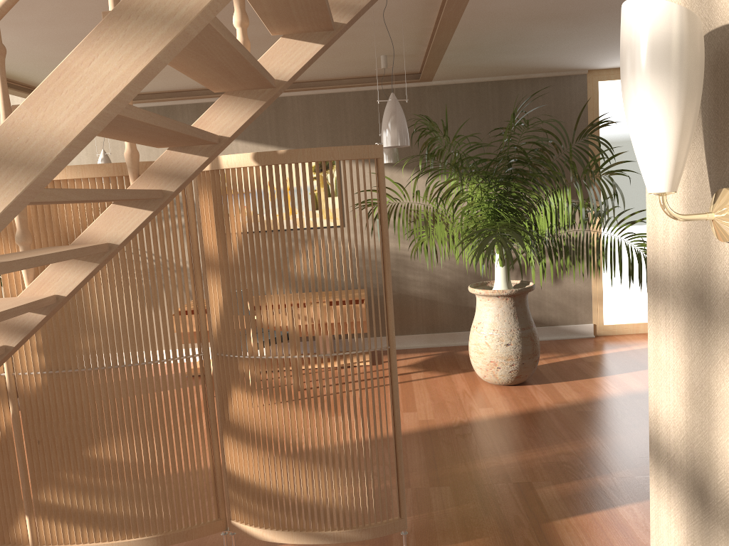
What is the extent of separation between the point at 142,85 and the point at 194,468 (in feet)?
5.87

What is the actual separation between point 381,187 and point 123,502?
5.31 feet

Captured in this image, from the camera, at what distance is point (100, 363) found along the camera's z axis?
2446 millimetres

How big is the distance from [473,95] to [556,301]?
2.02 m

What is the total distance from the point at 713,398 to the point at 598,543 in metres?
1.81

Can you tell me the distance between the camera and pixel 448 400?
437cm

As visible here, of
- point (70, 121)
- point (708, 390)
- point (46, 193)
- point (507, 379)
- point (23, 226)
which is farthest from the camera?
point (507, 379)

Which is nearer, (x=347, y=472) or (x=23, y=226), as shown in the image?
(x=23, y=226)

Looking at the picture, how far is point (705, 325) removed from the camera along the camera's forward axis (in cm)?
103

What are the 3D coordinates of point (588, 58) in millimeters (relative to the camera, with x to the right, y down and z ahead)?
(1777, -1703, 5010)

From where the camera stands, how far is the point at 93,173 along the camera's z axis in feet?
7.71

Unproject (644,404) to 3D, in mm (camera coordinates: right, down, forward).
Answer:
(1796, 842, 4048)

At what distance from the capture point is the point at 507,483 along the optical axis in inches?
122

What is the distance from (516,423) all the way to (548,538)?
129cm

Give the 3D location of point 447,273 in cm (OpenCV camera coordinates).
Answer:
(76, 0, 582)

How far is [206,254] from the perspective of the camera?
8.19 feet

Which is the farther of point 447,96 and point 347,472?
point 447,96

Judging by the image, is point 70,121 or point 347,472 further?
point 347,472

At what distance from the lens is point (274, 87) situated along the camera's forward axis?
211 cm

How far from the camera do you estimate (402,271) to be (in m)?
5.83

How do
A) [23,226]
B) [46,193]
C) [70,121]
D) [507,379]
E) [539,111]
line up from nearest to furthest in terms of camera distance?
[70,121] < [46,193] < [23,226] < [507,379] < [539,111]

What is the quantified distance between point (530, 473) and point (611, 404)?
46.3 inches

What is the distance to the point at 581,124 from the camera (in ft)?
18.4
